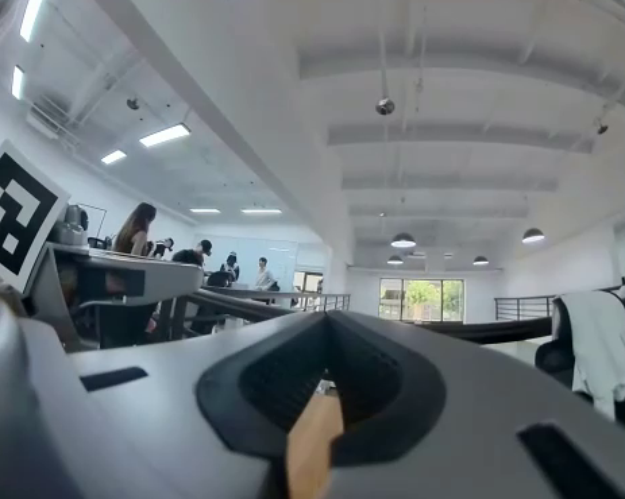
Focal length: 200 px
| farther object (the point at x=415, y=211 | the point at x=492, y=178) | point at x=415, y=211 |
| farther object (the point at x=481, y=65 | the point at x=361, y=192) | point at x=361, y=192 |
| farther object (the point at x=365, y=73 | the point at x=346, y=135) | point at x=346, y=135 |
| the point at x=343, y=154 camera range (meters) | 3.59 |
